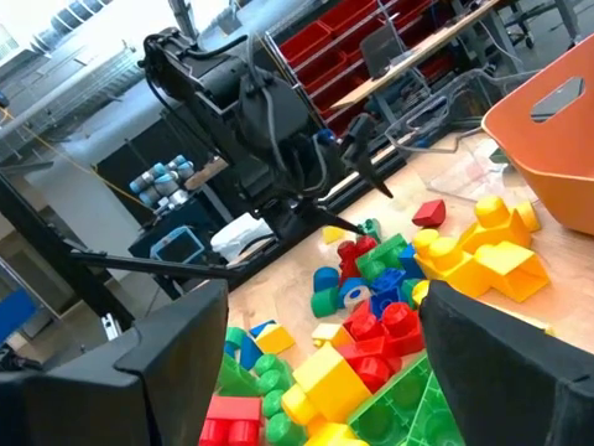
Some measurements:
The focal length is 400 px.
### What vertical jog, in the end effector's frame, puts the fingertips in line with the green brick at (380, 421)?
Down 17.1 cm

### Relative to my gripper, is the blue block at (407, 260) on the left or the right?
Right

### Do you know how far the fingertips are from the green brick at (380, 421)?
21.4 cm

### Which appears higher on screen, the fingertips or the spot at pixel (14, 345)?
The fingertips

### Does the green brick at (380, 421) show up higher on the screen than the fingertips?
No

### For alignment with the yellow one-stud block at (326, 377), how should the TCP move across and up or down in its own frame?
Right 1.5 cm, down 14.9 cm

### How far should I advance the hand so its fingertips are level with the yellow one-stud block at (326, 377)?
13.7 cm

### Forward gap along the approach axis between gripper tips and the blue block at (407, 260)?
29.1 cm

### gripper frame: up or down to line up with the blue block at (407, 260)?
Down

